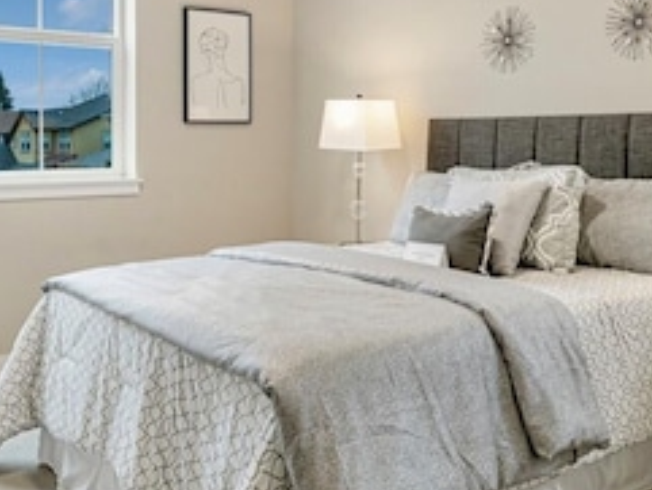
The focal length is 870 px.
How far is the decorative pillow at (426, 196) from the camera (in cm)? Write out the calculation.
Edges: (429, 171), (403, 242)
Real size ≈ 32.4 cm
Size in pixels = √((429 - 403)² + (242 - 171)²) = 76 px
Depth = focal length × real size / size in pixels = 870 × 32.4 / 76 = 370.9 cm
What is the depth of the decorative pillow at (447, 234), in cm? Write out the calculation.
Edges: (408, 239), (488, 239)
Real size ≈ 28.0 cm
Size in pixels = 488 - 408 = 80 px
Depth = focal length × real size / size in pixels = 870 × 28.0 / 80 = 304.5 cm
